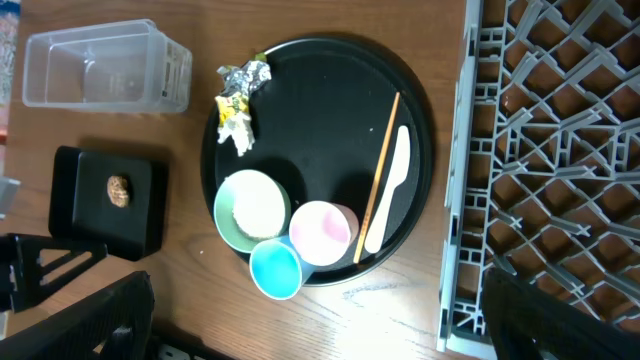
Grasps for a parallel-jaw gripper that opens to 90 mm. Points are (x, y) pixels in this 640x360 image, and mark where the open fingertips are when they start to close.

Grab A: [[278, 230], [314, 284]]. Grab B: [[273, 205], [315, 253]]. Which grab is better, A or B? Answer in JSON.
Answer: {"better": "A", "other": "finger_hits_object"}

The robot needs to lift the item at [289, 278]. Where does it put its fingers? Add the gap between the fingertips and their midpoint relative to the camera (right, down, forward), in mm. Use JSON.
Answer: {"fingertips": [[286, 223], [322, 273]], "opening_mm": 79, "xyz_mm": [-17, 89, 418]}

